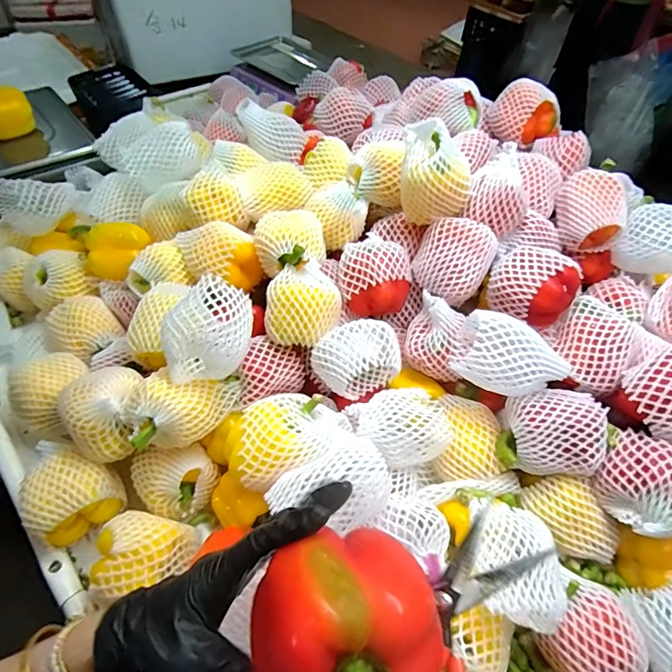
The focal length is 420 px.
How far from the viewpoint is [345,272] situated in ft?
1.93

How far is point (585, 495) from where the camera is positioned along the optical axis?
0.48 m

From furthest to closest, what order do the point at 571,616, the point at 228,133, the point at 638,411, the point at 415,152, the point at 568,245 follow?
the point at 228,133 → the point at 568,245 → the point at 415,152 → the point at 638,411 → the point at 571,616

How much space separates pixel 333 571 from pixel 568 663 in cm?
35.2

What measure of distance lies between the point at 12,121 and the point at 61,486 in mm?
715

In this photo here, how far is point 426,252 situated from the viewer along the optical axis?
57.4cm

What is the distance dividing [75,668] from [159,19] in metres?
1.49

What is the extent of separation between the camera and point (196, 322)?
44.5 cm

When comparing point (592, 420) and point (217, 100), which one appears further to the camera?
point (217, 100)

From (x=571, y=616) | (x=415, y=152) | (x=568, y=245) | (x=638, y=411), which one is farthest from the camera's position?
(x=568, y=245)

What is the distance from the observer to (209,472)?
0.50 m

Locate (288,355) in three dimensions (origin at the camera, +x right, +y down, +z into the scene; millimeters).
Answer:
(-64, 26, 558)

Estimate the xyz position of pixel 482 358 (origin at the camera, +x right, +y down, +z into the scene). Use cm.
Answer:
(16.4, 2.5, 46.7)

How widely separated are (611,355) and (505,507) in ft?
0.74

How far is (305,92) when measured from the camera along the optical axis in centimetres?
100.9

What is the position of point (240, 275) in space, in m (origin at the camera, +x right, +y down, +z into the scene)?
(-0.135, -0.086, 0.591)

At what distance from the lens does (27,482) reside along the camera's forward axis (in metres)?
0.47

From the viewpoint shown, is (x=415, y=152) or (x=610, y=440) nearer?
(x=610, y=440)

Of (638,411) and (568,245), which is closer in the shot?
(638,411)

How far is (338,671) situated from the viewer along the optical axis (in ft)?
0.66

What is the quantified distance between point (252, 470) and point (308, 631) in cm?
27.1

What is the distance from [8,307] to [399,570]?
0.76m

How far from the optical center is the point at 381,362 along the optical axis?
510 millimetres
